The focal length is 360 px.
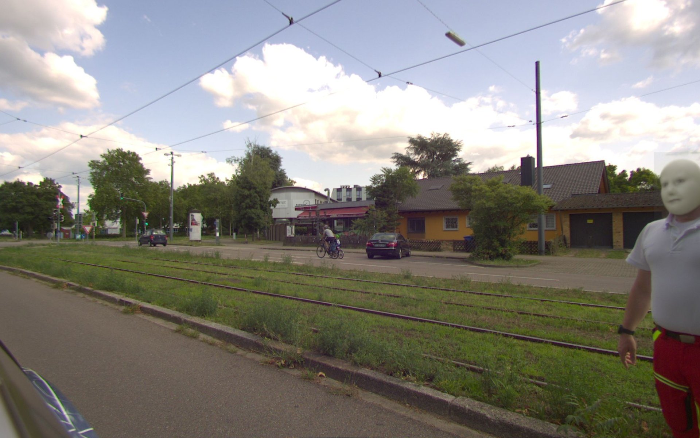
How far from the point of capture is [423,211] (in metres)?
33.8

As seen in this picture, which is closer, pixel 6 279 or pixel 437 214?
pixel 6 279

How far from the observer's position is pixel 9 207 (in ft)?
236

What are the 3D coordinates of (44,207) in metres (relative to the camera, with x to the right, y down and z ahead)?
(-62.29, -2.04, 75.56)

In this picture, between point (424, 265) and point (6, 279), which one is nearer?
point (6, 279)

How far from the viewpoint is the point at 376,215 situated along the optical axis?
2998 cm

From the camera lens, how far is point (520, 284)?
9.97 metres

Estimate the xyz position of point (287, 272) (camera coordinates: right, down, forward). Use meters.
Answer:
(-2.03, 1.85, 12.81)

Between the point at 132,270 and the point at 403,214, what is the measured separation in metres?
25.4

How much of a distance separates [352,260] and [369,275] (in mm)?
8639

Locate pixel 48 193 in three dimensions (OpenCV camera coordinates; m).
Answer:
(-63.46, -5.12, 78.05)

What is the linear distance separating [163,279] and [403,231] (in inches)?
1091

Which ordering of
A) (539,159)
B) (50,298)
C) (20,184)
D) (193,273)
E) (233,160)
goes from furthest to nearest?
(20,184) → (233,160) → (539,159) → (193,273) → (50,298)

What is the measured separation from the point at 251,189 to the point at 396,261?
30319mm

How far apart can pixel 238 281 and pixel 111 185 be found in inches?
2909

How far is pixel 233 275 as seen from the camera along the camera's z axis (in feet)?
40.0

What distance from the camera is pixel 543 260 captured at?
19.0 meters

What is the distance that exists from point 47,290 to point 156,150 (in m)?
10.5

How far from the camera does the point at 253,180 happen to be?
4708cm

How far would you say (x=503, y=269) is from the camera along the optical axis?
1511 cm

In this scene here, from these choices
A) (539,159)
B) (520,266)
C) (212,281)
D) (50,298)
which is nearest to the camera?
(50,298)

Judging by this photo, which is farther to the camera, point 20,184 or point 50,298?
point 20,184

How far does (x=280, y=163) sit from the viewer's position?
76373mm
